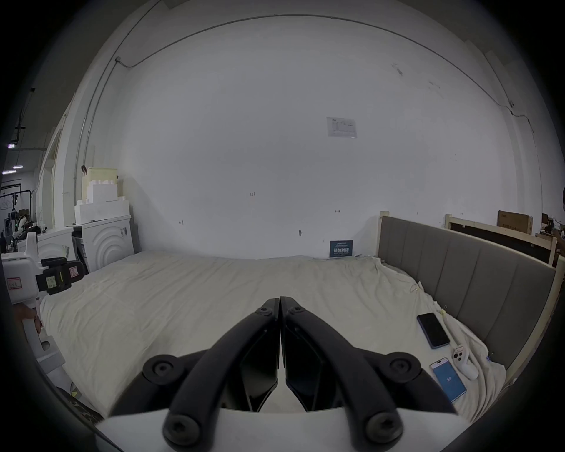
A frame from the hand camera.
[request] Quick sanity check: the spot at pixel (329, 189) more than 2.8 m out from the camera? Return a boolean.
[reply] False
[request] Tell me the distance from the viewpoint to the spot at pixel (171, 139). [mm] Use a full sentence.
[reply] The distance between the lens and the spot at pixel (171, 139) is 1136 mm.
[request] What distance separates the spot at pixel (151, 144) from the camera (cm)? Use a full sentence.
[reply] In camera coordinates, the spot at pixel (151, 144) has a depth of 115.1 cm.
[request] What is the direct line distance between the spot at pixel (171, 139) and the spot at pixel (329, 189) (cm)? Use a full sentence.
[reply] Measured in 3D, the distance from the spot at pixel (171, 139) to the spot at pixel (329, 189) is 141.6 cm.
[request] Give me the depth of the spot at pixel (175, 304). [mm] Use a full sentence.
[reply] Seen from the camera, the spot at pixel (175, 304) lies at a depth of 556 mm.
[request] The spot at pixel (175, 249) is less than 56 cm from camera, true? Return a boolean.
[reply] False
